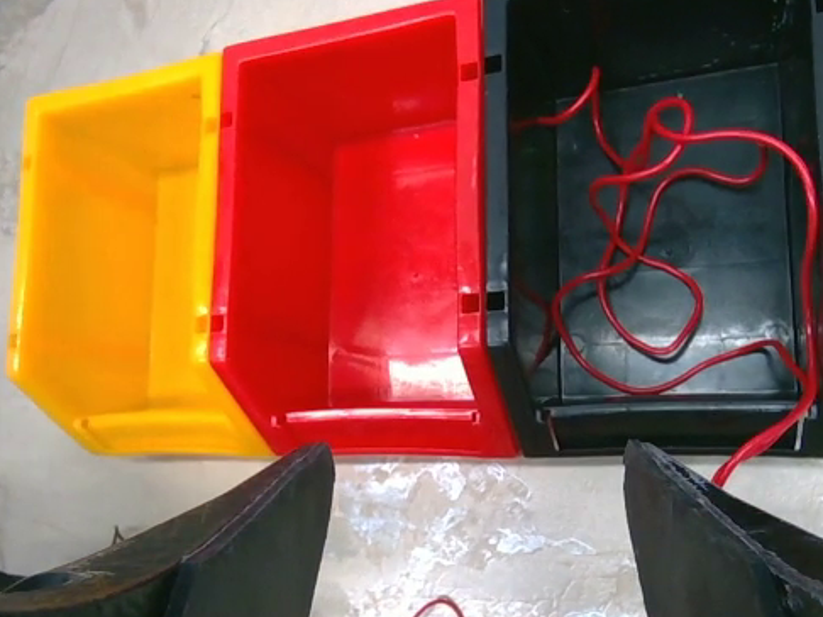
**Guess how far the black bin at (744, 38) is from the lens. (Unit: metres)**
0.266

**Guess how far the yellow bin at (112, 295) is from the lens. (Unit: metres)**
0.362

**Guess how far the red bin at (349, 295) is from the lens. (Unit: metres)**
0.343

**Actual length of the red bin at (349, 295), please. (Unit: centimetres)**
18.0

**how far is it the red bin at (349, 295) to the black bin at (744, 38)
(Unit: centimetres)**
21.2

